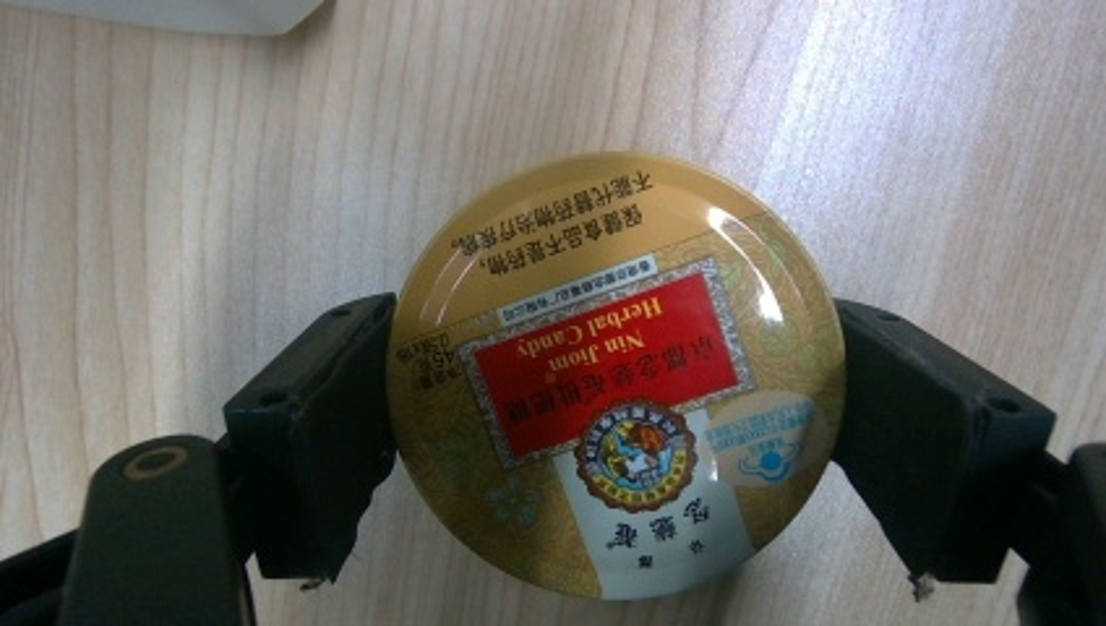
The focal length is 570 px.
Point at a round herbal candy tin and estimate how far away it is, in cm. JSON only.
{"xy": [616, 353], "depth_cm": 7.9}
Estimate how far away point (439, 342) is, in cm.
7.5
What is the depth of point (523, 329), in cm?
7.5
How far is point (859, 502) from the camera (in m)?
0.109
